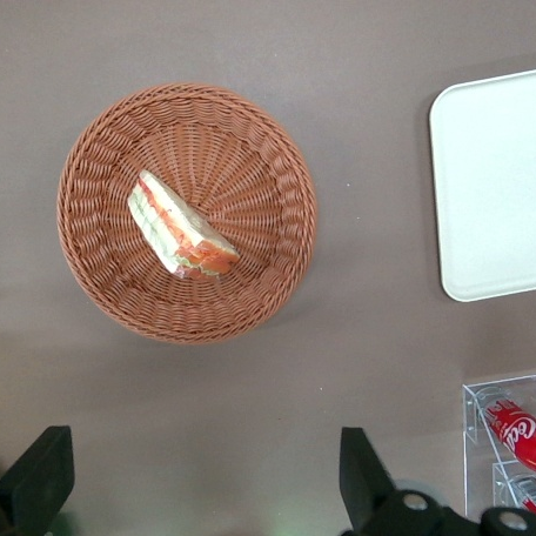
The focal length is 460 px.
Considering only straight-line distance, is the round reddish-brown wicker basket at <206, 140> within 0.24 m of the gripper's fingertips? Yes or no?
No.
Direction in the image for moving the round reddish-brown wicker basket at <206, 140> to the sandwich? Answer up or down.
Down.
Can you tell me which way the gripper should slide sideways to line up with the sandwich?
Left.
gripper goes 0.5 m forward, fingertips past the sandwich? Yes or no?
Yes.
